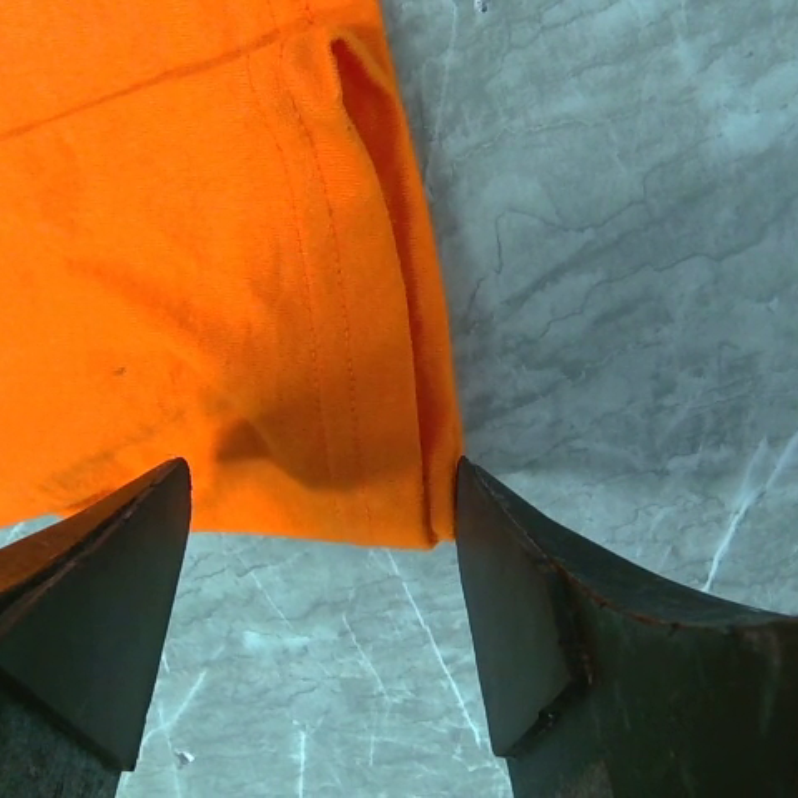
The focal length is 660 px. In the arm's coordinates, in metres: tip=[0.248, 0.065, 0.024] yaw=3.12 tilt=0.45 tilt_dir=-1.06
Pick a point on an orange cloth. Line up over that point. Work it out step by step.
Orange cloth: pixel (113, 240)
Going straight down, the gripper lands at: (327, 457)
Error right in the image ~ -0.050 m
Error up in the image ~ 0.049 m
Image right, in the arm's axes = (cos(yaw), sin(yaw)) = (cos(3.12), sin(3.12)) = (-1.000, 0.022)
Image up, in the arm's axes = (-sin(yaw), cos(yaw)) = (-0.022, -1.000)
Move = error right * image right + error up * image up = -0.050 * (-1.000, 0.022) + 0.049 * (-0.022, -1.000) = (0.049, -0.050) m
Target = tip + move = (0.248, 0.065) + (0.049, -0.050) = (0.297, 0.015) m
Length of the move = sqrt(0.049**2 + (-0.050)**2) = 0.070 m
Lined up before the move (within 0.02 m)? 0.070 >= 0.02, so no
